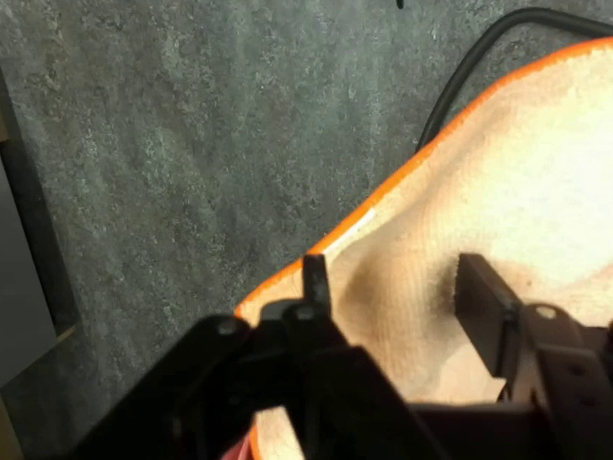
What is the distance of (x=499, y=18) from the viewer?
37.80 inches

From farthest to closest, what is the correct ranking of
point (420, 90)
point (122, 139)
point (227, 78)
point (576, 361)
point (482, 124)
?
point (122, 139)
point (227, 78)
point (420, 90)
point (482, 124)
point (576, 361)

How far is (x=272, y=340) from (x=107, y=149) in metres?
1.35

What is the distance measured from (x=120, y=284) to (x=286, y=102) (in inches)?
29.81

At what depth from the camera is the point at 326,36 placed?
1071 mm

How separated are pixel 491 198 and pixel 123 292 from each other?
148.9cm

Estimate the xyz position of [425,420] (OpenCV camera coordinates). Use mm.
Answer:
(21, 34, 94)

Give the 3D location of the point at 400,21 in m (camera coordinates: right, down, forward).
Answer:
(0.181, -0.407, 1.017)

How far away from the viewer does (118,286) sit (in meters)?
1.52

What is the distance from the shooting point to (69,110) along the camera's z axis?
4.433 ft

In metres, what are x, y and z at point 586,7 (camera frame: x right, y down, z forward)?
(0.482, -0.383, 0.911)

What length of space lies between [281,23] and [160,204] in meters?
0.56

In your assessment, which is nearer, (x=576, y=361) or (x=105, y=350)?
(x=576, y=361)

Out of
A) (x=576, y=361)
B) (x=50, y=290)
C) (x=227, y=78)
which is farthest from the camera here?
(x=50, y=290)

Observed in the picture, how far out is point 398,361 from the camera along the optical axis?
0.574 feet

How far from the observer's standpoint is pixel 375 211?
0.19 metres

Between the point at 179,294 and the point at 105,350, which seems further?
the point at 105,350

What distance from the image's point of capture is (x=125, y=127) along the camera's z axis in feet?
4.30

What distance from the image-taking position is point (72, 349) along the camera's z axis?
1.69 m

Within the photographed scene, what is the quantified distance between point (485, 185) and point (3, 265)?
5.021ft

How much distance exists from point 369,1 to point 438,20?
5.43 inches

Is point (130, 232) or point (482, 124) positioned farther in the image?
point (130, 232)

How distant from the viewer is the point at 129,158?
1.34 metres
